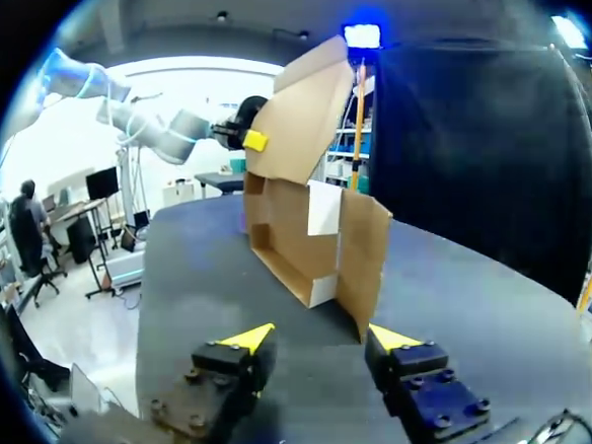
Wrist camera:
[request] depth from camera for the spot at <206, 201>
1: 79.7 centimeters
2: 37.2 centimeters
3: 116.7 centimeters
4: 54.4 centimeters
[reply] 1
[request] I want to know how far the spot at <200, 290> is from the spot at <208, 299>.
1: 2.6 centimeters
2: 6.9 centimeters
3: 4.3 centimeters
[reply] 1
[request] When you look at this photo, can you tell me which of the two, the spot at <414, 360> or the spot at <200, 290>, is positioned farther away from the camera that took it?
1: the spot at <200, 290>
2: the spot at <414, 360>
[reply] 1
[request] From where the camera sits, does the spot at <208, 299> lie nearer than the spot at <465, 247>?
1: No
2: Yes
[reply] 2
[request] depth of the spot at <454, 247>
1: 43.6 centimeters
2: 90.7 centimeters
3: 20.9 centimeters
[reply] 1
